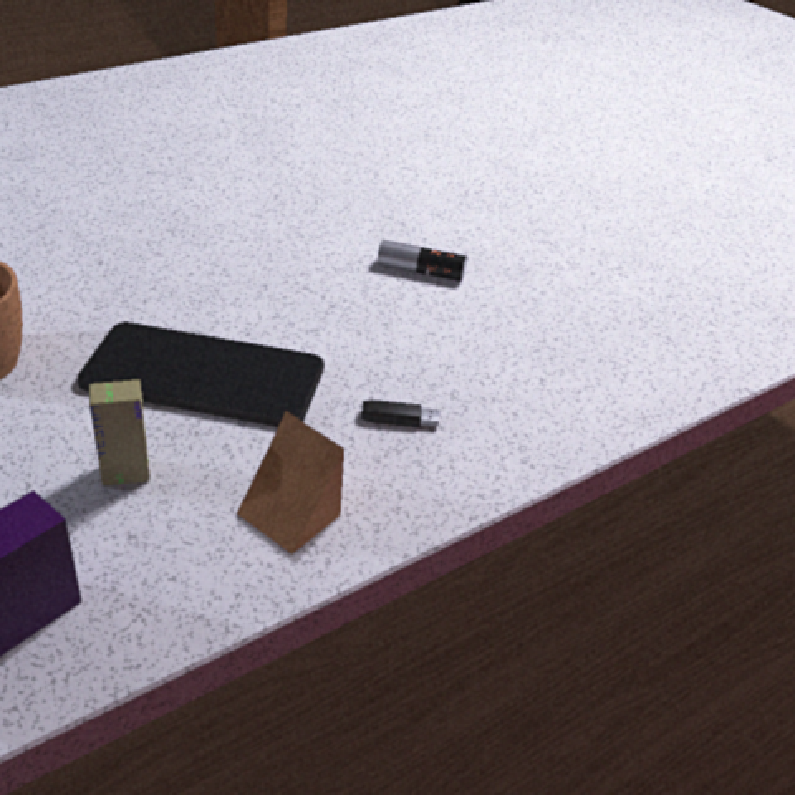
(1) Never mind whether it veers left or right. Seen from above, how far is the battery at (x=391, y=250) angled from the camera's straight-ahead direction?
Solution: 79 degrees
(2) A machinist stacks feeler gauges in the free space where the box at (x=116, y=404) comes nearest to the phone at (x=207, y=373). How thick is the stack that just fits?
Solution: 5 centimeters
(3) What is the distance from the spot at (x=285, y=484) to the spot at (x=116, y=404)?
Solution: 11 centimeters
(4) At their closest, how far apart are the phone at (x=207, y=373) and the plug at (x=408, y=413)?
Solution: 3 centimeters
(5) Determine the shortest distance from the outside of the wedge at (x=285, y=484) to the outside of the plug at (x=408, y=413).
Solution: 7 centimeters
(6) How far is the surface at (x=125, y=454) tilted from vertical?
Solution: 0 degrees
